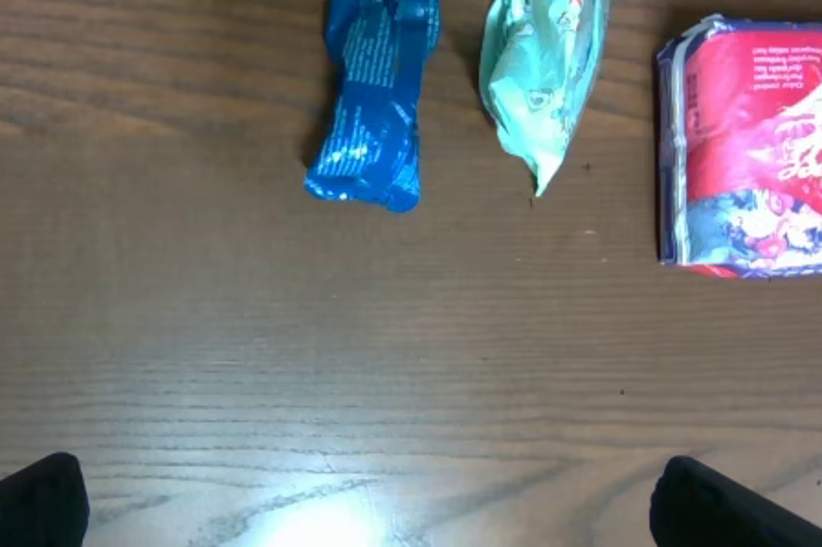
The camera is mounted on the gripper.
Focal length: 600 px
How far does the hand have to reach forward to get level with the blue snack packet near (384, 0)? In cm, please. 23
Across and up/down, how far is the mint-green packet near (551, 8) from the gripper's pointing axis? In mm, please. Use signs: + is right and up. [+87, +64]
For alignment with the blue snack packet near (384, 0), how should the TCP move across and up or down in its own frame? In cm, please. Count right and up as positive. [+1, +7]
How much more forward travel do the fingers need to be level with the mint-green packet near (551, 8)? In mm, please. 235
